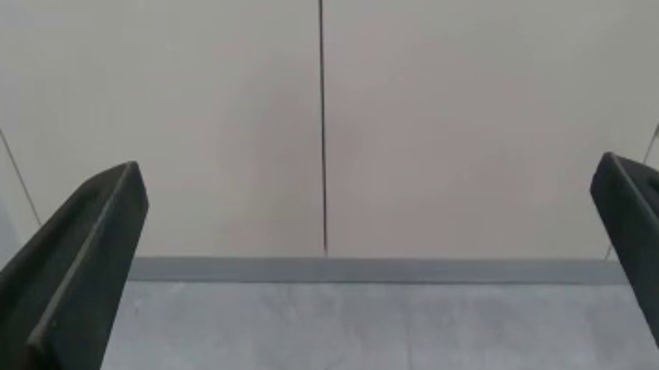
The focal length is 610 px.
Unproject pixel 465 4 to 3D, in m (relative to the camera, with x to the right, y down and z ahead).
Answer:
(0.141, -0.189, 0.634)

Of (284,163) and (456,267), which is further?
(456,267)

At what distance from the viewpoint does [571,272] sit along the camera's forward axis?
0.984 metres

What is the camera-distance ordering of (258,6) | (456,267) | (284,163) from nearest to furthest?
(258,6), (284,163), (456,267)

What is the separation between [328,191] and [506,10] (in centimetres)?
31.9

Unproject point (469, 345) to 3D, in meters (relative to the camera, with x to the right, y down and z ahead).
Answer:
(0.211, 0.244, 0.903)

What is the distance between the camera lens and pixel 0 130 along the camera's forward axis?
72.9cm

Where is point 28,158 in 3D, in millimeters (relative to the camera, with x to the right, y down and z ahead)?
(-385, -34, 761)

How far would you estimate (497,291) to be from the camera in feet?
3.218

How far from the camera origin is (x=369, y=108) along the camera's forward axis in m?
0.719

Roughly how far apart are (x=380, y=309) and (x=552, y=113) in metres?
0.413

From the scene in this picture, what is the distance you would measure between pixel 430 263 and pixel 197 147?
1.416ft

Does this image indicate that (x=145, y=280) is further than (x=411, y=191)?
Yes

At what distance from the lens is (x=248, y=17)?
0.642 meters

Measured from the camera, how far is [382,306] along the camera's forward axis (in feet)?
3.152

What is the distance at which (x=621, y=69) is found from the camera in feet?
2.239

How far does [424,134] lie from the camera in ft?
2.439

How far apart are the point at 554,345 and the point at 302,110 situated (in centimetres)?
53.3

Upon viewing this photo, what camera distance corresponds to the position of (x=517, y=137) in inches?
29.41

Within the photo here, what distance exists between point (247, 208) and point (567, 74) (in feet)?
1.437

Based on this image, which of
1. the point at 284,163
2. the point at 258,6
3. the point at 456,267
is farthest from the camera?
the point at 456,267

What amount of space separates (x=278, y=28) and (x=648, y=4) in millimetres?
391

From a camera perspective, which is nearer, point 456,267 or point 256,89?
point 256,89
